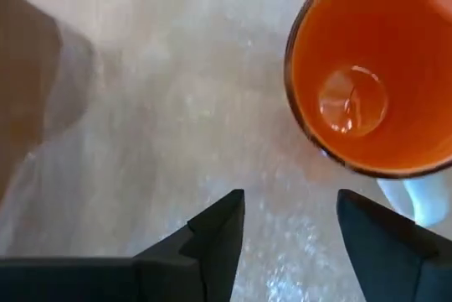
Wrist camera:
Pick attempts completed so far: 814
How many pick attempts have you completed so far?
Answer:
814 pick attempts
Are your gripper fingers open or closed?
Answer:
Open
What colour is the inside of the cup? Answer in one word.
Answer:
Orange
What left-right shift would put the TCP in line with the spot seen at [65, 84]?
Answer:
Looks like 188 millimeters to the left.
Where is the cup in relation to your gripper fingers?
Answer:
The cup is just beyond your gripper fingers, nearer the right one.
